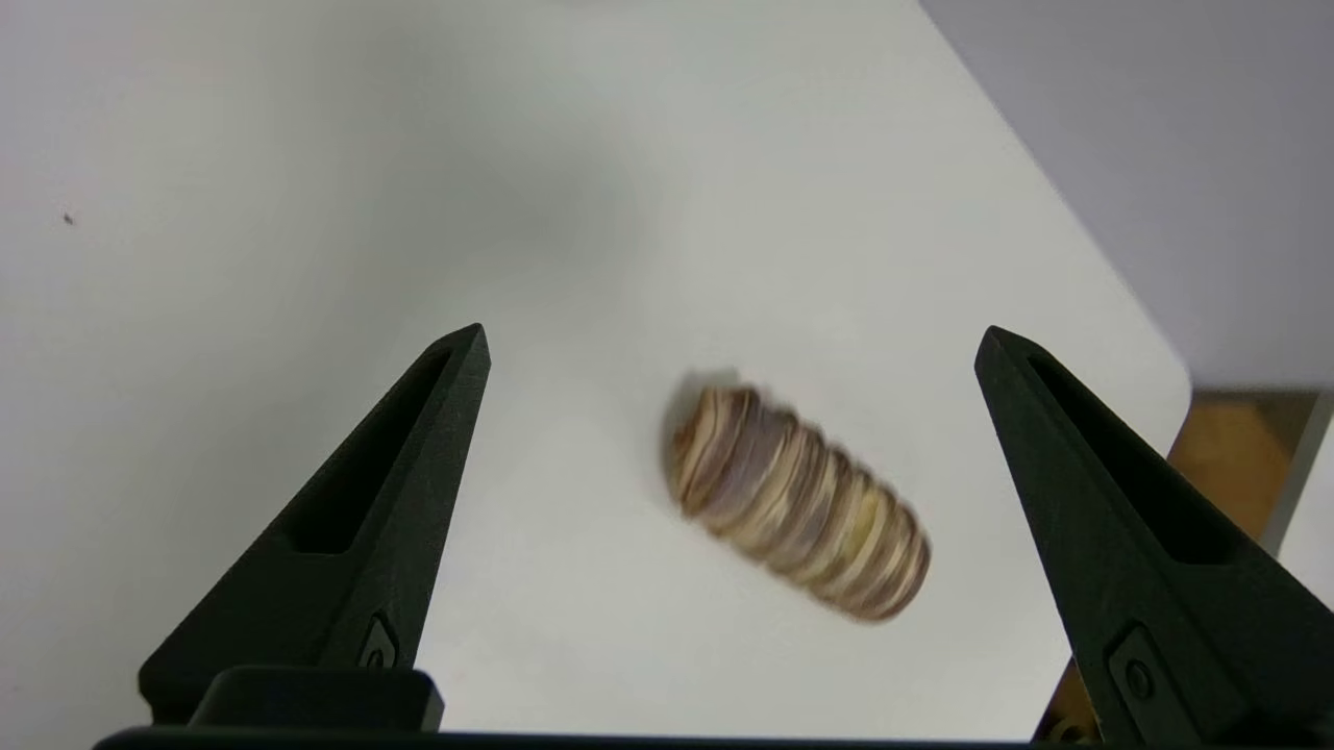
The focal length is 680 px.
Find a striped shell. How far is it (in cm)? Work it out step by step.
Location: (797, 503)
Opposite edges: (757, 562), (839, 446)
Size in pixels = sqrt((839 - 757)^2 + (562 - 446)^2) = 142 px
Actual size ≈ 6.9 cm
Distance = focal length * actual size / size in pixels = 680 * 6.9 / 142 = 33.0 cm
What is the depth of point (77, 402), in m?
0.24
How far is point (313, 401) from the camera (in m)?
0.27
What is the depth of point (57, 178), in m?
0.24
